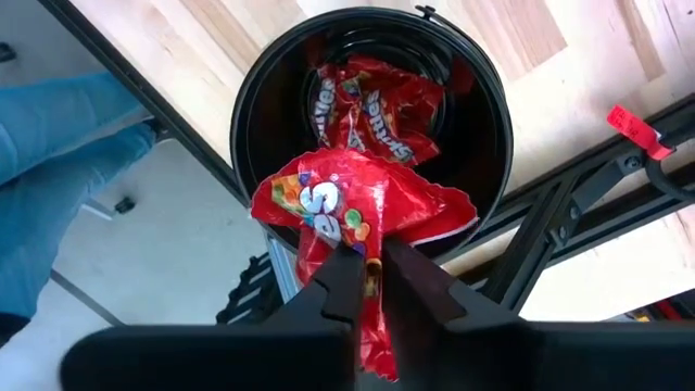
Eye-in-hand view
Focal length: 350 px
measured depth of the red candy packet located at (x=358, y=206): 0.10 m
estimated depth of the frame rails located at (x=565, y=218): 0.25 m
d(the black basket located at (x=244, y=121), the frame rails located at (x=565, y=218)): 0.22 m
